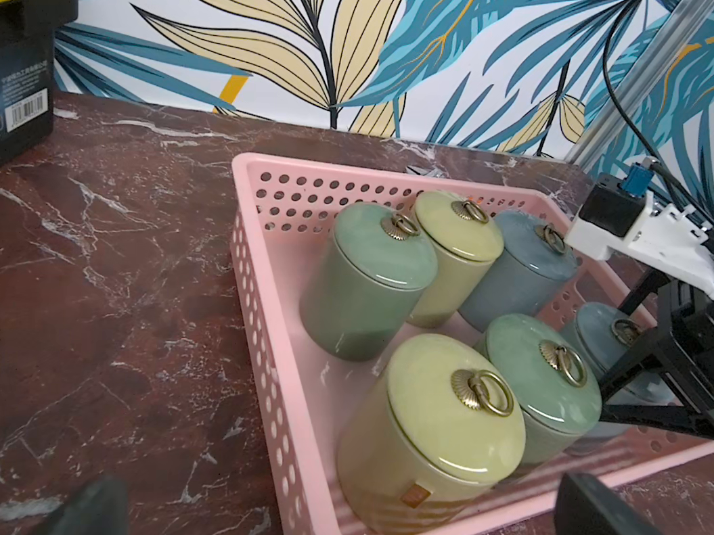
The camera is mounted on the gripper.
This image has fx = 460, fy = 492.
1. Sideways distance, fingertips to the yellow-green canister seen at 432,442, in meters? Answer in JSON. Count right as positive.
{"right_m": 0.045}
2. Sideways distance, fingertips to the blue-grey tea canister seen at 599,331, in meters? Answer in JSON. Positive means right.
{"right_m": 0.190}
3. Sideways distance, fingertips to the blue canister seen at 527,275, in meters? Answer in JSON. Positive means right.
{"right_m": 0.156}
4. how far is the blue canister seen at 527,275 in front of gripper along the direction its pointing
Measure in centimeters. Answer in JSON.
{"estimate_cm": 26.0}
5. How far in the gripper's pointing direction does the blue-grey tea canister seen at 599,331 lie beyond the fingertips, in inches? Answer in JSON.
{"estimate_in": 8.0}
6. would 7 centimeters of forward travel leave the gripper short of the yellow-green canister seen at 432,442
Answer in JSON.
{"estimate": true}
